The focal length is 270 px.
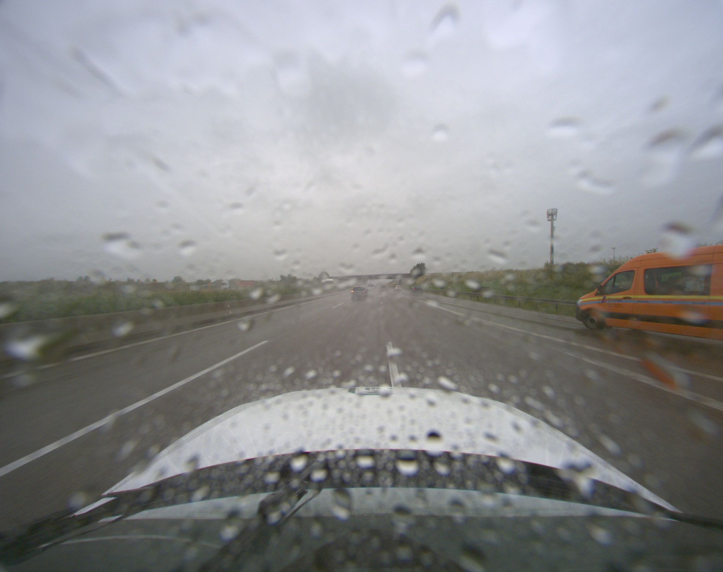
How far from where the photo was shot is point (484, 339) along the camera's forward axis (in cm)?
731

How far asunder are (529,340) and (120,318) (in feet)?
39.6

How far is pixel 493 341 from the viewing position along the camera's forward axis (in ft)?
23.0

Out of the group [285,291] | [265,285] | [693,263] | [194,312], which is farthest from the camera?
[285,291]

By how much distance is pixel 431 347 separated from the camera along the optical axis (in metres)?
6.45

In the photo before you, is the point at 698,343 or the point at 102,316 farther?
the point at 102,316

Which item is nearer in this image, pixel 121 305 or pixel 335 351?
pixel 335 351

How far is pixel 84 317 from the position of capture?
7516mm

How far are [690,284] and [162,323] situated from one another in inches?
665

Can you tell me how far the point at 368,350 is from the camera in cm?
628

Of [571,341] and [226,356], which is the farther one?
[571,341]

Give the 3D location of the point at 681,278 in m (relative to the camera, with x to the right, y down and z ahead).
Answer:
(8.60, -0.16, 7.39)

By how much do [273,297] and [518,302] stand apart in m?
19.6

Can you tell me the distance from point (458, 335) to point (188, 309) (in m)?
11.1

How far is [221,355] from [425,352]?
4.53 metres

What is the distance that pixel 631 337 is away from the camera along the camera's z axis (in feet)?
26.8

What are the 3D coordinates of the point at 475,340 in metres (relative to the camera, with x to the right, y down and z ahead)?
(2.91, 1.47, 7.23)

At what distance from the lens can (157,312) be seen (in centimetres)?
1002

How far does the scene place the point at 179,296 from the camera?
12006 mm

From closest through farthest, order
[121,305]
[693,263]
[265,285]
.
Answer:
[693,263] < [121,305] < [265,285]

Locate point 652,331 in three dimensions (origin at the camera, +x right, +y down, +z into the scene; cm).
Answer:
(812, 133, 768)

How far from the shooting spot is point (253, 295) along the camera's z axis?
18293 millimetres

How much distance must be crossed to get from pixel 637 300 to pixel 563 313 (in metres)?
7.79
